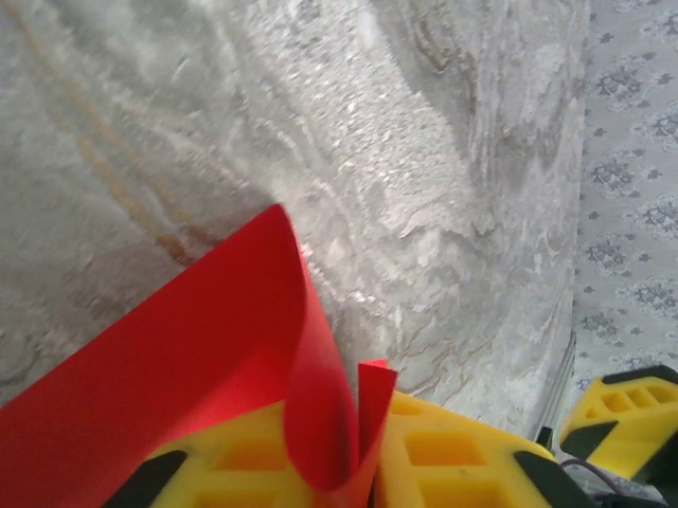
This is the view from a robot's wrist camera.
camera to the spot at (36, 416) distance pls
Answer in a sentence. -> The range from the camera to the spot at (36, 416) is 6.7 cm.
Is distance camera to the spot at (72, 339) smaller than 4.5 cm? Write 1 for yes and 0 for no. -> 0
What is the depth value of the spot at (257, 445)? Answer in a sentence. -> The spot at (257, 445) appears at a camera distance of 6.9 cm.
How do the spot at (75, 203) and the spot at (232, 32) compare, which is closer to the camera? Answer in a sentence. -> Comparing how far the spot at (75, 203) and the spot at (232, 32) are from the camera, the nearer is the spot at (75, 203).
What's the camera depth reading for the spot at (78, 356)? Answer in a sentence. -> In this image, the depth of the spot at (78, 356) is roughly 7.2 cm.
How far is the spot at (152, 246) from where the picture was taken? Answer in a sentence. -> Seen from the camera, the spot at (152, 246) lies at a depth of 8.3 cm.
